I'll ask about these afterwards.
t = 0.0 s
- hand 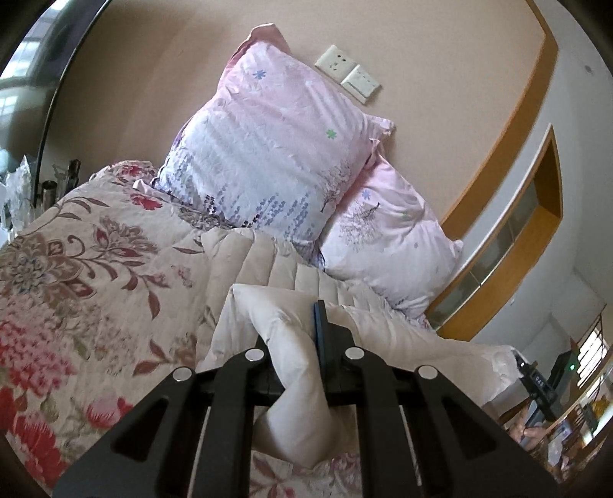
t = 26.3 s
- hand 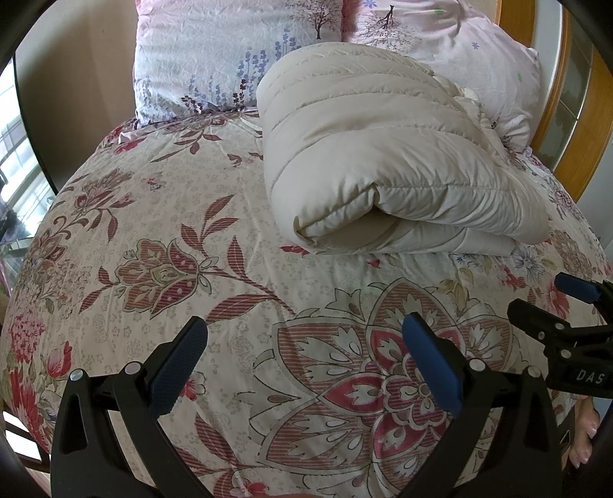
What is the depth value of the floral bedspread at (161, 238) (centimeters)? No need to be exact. Around 17 centimetres.
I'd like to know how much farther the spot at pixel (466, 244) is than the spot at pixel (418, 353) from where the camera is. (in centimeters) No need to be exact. Roughly 7 centimetres.
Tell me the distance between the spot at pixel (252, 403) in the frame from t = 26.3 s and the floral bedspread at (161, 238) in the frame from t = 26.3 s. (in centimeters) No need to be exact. Estimated: 15 centimetres.
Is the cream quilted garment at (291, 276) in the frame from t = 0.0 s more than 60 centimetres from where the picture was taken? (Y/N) N
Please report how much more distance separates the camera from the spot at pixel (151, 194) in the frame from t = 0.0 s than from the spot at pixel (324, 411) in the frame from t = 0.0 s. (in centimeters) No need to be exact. Estimated 31 centimetres.
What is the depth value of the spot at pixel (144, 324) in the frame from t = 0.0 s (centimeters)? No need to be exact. About 19 centimetres from the camera.
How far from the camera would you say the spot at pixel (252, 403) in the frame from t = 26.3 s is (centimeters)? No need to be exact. That's 11 centimetres.
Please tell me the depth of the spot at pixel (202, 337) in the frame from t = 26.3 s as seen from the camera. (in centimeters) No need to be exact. Roughly 10 centimetres from the viewpoint.
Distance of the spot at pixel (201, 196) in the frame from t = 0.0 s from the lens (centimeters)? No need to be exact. Approximately 43 centimetres.
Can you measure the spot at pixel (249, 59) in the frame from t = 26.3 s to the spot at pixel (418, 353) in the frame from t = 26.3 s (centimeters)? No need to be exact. It's about 41 centimetres.
